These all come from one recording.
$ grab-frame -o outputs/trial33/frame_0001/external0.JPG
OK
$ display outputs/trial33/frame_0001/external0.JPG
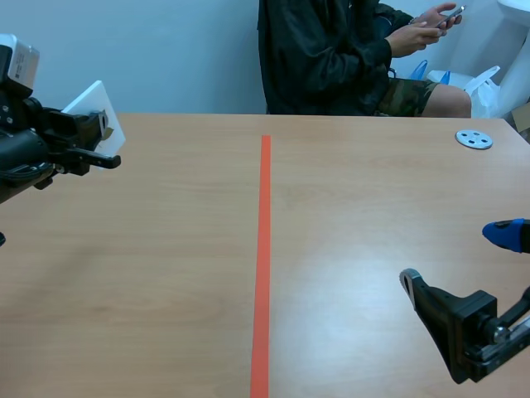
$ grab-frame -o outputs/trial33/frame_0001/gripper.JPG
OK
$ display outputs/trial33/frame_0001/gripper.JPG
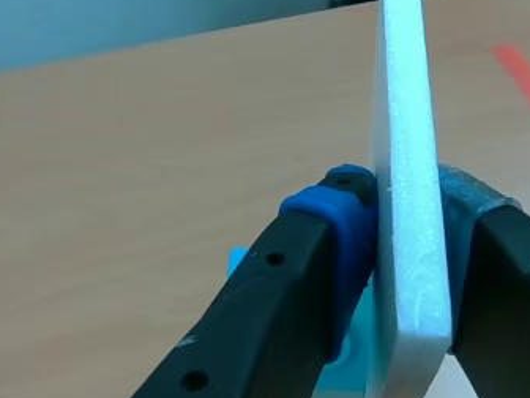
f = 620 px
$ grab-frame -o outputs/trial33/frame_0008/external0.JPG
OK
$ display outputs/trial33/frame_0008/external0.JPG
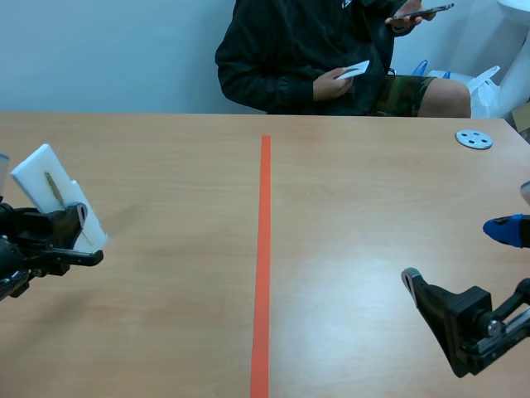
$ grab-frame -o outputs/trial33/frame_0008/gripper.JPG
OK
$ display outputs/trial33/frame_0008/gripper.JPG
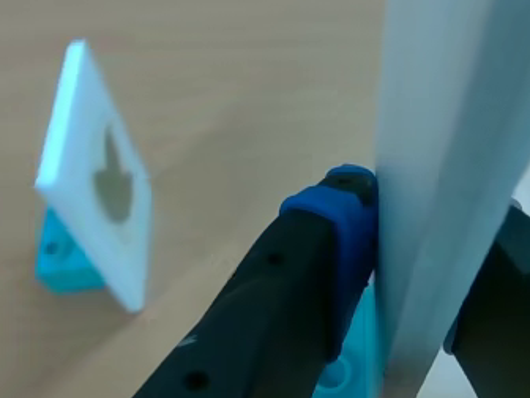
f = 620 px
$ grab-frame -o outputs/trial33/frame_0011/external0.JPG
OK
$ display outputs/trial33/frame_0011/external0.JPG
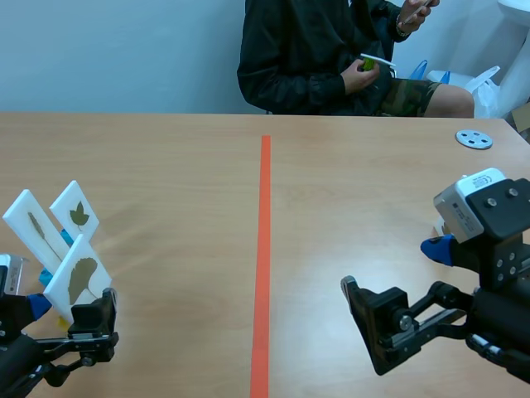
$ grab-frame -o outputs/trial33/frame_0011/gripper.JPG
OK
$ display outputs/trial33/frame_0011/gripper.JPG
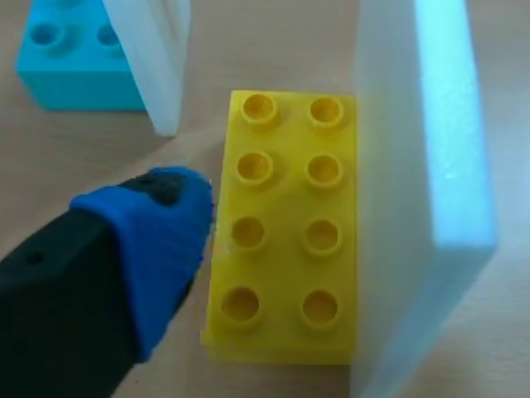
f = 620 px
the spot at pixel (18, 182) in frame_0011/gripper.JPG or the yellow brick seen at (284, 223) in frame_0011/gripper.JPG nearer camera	yellow brick seen at (284, 223) in frame_0011/gripper.JPG
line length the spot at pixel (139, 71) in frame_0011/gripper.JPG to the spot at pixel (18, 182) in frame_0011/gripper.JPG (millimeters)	47
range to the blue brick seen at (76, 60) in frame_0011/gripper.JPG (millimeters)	157
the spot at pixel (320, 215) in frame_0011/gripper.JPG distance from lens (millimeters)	138
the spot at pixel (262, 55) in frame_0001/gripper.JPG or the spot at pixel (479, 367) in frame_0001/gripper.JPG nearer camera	spot at pixel (479, 367) in frame_0001/gripper.JPG
